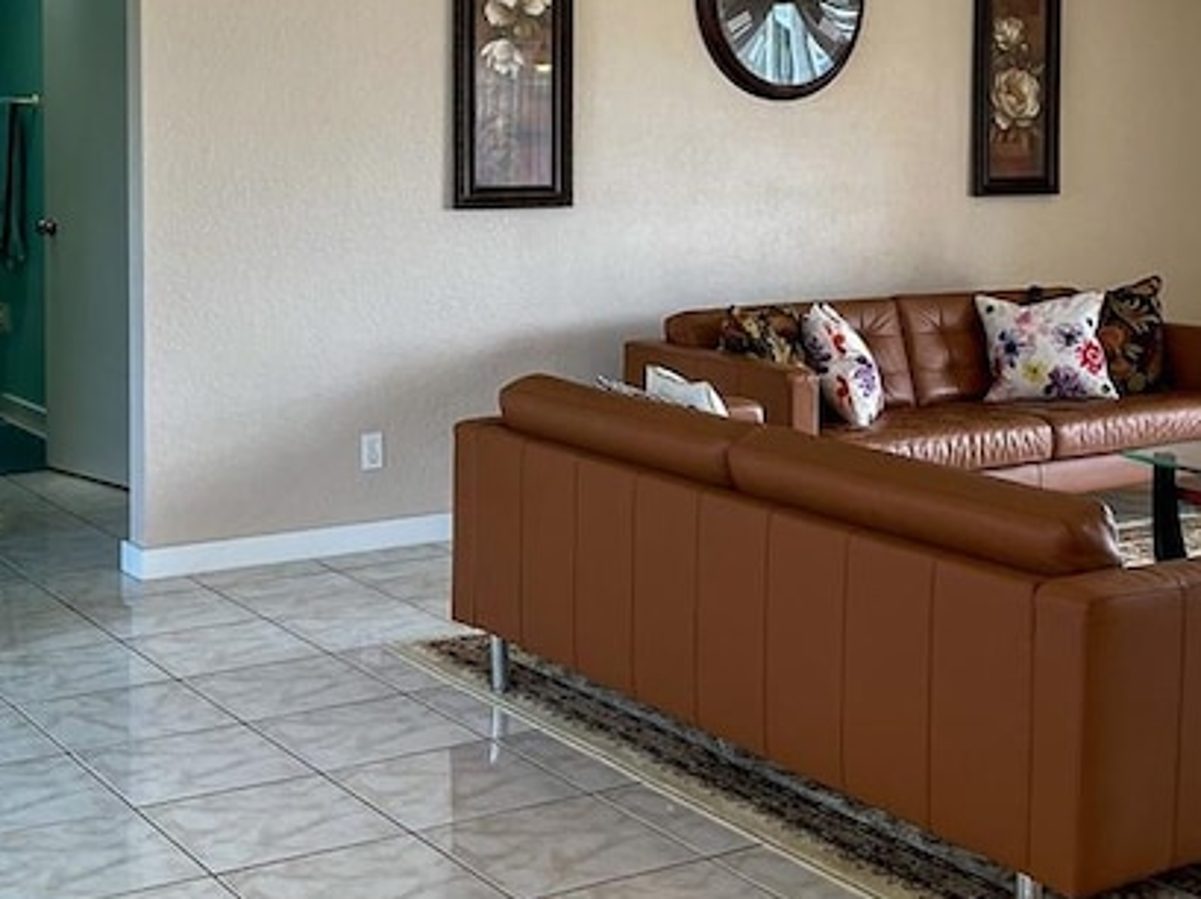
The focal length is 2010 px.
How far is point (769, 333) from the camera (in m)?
6.672
